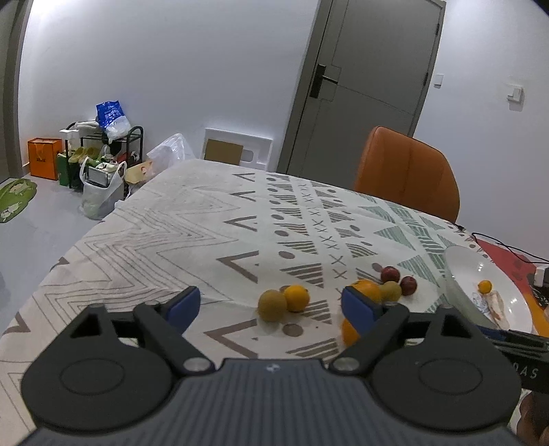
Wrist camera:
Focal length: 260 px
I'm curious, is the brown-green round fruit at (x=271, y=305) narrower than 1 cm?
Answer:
no
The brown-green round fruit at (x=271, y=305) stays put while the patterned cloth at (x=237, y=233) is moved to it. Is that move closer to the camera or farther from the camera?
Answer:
closer
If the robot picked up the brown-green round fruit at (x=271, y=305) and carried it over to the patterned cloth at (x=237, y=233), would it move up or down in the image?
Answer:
up
